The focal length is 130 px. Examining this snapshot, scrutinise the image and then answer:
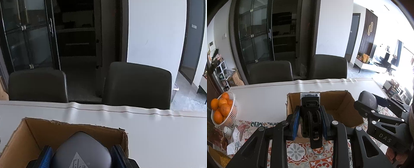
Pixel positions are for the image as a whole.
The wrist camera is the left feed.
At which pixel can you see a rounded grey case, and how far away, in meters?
[81,164], 0.084 meters

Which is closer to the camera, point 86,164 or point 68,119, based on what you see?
point 86,164

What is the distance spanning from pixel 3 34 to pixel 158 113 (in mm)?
1774

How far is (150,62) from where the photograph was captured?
1.324 meters

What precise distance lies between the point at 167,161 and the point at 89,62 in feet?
9.305

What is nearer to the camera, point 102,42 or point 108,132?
point 108,132

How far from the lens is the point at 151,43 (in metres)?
1.222

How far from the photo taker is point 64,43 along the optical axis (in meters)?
3.150

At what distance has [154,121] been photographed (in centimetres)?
49.1

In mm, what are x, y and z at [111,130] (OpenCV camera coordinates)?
(17, 91, 252)

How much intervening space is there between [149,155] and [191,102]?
2147 mm

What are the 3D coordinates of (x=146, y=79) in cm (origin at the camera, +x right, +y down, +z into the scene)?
(23.4, -3.1, 70.0)

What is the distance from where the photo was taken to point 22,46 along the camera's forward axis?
1.358 metres

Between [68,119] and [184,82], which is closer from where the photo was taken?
[68,119]

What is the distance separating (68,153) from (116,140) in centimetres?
19.4

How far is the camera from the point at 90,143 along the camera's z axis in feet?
0.326

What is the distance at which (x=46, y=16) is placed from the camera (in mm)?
1185

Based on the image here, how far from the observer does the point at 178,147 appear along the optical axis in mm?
379
